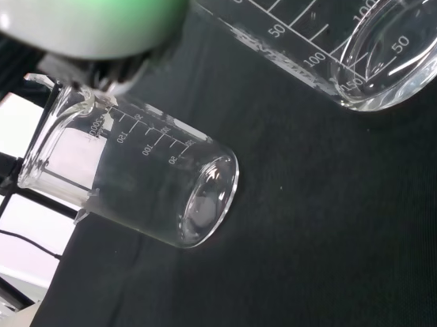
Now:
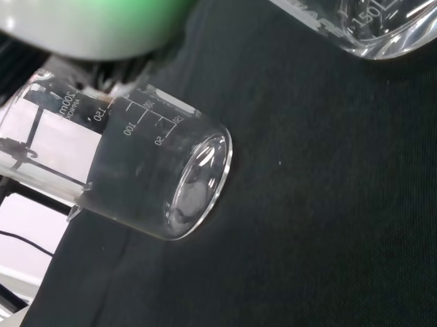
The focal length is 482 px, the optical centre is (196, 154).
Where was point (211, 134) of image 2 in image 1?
[219, 156]
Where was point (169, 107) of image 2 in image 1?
[184, 133]
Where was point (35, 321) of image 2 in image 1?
[46, 317]
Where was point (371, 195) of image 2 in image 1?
[354, 221]
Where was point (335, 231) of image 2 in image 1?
[326, 248]
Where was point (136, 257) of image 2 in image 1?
[150, 261]
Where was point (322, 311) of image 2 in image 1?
[316, 310]
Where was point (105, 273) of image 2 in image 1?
[120, 275]
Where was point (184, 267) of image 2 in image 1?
[197, 272]
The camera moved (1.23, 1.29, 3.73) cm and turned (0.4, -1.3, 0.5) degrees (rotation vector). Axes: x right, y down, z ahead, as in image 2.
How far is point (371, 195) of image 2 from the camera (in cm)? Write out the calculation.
Match in image 1: (354, 221)
Lens distortion: small
Without the rotation = (354, 221) rotated by (-0.4, 1.3, -0.5) degrees = (367, 224)
Parallax in y = 224 - 195 = 29 px
Pixels from centre = 224 - 154 = 70 px
Depth = (focal length * move down - pixels from centre * move ahead) / parallax = (482 * 1.29 - 70 * 3.73) / 29 = (621.78 - 261.1) / 29 = 360.68 / 29 = 12.4 cm
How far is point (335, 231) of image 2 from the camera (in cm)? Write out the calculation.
Match in image 1: (326, 248)
Lens distortion: small
Without the rotation = (326, 248) rotated by (-0.4, 1.3, -0.5) degrees = (339, 251)
Parallax in y = 251 - 231 = 20 px
Pixels from centre = 251 - 154 = 97 px
Depth = (focal length * move down - pixels from centre * move ahead) / parallax = (482 * 1.29 - 97 * 3.73) / 20 = (621.78 - 361.81) / 20 = 259.97 / 20 = 13.0 cm
